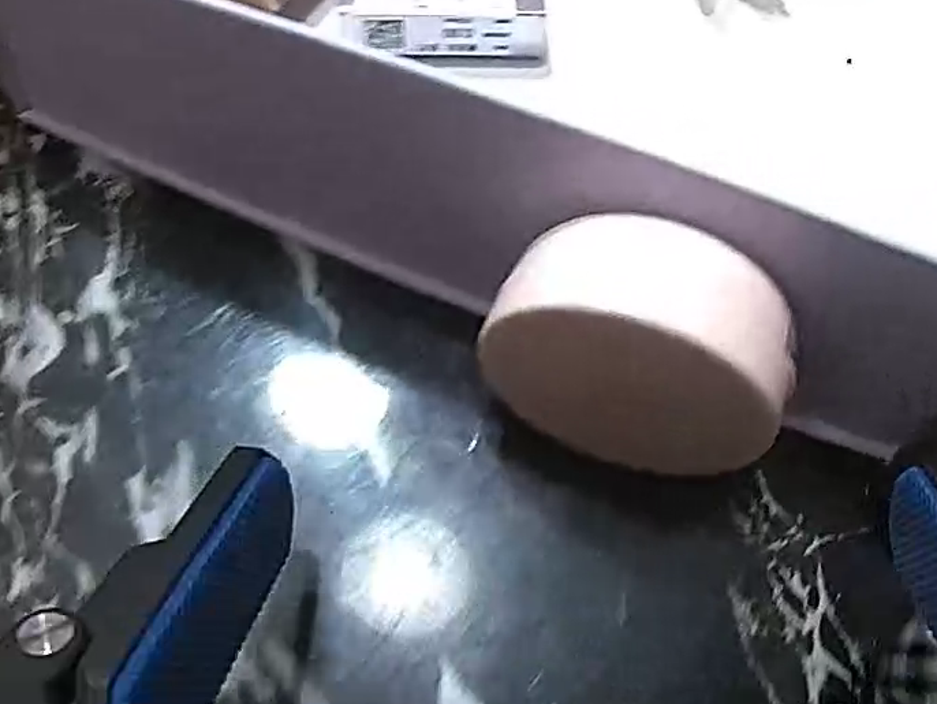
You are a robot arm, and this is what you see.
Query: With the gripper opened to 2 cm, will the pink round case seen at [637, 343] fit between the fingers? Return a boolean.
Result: False
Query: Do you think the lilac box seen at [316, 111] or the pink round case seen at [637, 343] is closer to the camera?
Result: The pink round case
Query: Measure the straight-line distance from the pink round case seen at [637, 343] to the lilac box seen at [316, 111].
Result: 6.8 cm
